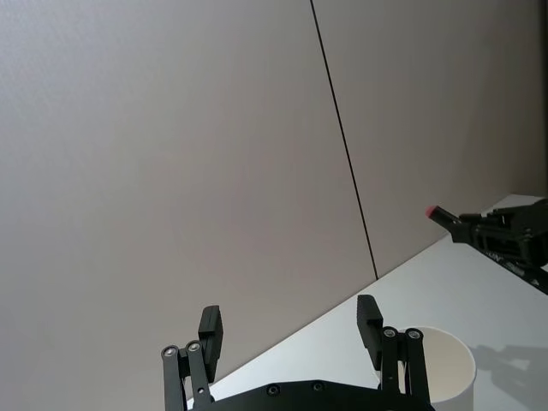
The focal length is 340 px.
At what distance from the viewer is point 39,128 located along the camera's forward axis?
358 mm

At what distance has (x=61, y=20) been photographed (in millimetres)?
356

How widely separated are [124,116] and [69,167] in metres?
0.08

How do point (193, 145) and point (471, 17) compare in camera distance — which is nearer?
point (193, 145)

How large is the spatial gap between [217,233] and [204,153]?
110mm

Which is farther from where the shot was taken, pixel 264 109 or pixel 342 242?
pixel 342 242

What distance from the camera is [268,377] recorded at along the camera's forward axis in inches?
18.53

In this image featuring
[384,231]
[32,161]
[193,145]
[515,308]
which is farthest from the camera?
[384,231]

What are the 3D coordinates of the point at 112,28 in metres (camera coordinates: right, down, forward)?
(-0.185, -0.195, 0.379)

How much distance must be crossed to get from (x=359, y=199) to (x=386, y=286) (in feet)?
0.53

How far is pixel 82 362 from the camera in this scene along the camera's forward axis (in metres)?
0.40

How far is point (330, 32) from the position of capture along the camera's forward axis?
0.51 metres

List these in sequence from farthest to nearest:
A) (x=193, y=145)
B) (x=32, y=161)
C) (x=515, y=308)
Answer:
1. (x=515, y=308)
2. (x=193, y=145)
3. (x=32, y=161)

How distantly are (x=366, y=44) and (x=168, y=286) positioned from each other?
472 millimetres

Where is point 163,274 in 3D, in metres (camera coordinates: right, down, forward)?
(-0.146, 0.096, 0.438)

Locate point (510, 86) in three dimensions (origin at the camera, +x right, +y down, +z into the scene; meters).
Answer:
(0.512, -0.249, 0.727)

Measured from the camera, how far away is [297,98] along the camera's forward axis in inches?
19.57

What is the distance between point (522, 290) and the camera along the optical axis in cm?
50.4

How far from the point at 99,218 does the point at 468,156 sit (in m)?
0.69

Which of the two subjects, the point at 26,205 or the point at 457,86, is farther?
the point at 457,86

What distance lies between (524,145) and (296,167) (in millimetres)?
620

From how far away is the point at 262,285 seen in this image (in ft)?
1.67

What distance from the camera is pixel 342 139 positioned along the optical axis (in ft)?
1.78
